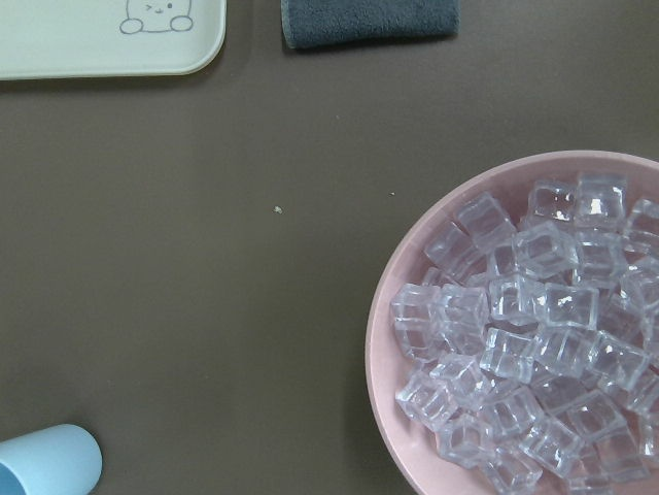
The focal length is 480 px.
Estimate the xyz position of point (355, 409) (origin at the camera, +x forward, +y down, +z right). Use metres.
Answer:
(0.340, 0.117, 0.018)

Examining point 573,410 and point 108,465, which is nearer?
point 573,410

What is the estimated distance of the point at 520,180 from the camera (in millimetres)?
250

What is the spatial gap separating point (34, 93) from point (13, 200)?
0.290 ft

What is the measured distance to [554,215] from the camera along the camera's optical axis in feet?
0.84

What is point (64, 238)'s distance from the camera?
37.8 cm

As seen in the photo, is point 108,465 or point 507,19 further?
point 108,465

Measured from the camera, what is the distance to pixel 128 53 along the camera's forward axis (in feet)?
1.20

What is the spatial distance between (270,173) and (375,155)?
7.8 centimetres

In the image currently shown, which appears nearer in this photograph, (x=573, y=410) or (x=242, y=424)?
(x=573, y=410)

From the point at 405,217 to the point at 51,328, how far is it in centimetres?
29.1

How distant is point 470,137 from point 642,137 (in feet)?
0.36

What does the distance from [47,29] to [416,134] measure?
12.00 inches

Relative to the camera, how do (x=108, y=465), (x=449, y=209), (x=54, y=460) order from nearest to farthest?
(x=449, y=209), (x=54, y=460), (x=108, y=465)

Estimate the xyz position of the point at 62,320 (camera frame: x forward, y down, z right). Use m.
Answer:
(0.378, 0.059, -0.213)

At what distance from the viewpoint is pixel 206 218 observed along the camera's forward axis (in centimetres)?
35.9

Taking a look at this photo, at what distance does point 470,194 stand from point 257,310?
0.589 ft

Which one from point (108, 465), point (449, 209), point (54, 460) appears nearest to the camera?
point (449, 209)

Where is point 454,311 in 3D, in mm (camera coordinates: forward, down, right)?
(272, 38, 71)

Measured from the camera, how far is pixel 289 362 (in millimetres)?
348

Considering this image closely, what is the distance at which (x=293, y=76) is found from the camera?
0.35 m

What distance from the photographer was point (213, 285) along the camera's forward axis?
35.8cm

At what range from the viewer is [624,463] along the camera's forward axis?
0.26 metres
